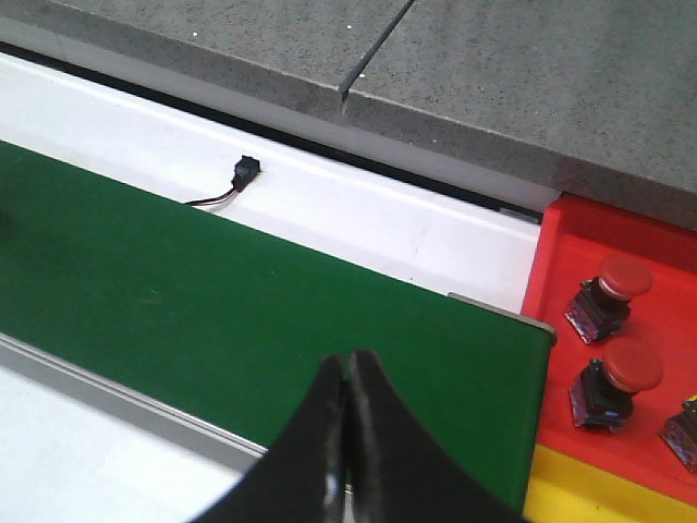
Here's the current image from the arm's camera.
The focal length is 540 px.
Tell me if the red button at pixel (x=633, y=365) would slide into a 0.67 inches opening without touching the sides.
A) Yes
B) No
Answer:
B
How much distance separates the camera from the red button at pixel (x=633, y=365)?
A) 13.7 inches
B) 19.9 inches
Answer:
A
Could you estimate how far the red tray is from the camera?
A) 20.0 inches
B) 12.8 inches
Answer:
A
